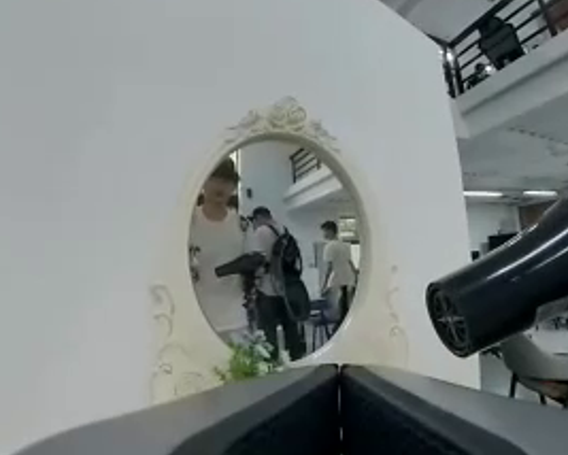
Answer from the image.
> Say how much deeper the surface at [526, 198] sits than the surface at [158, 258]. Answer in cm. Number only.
489.0
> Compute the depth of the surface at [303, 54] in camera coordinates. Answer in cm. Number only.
87.7
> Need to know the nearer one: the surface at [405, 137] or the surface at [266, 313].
surface at [266, 313]
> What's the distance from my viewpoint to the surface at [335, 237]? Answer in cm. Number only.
86.7
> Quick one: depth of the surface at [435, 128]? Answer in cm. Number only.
102.0
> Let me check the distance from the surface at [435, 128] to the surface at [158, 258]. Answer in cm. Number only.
96.4
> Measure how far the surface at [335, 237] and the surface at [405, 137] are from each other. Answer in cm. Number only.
41.6
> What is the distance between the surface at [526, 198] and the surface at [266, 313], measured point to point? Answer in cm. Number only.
708.9
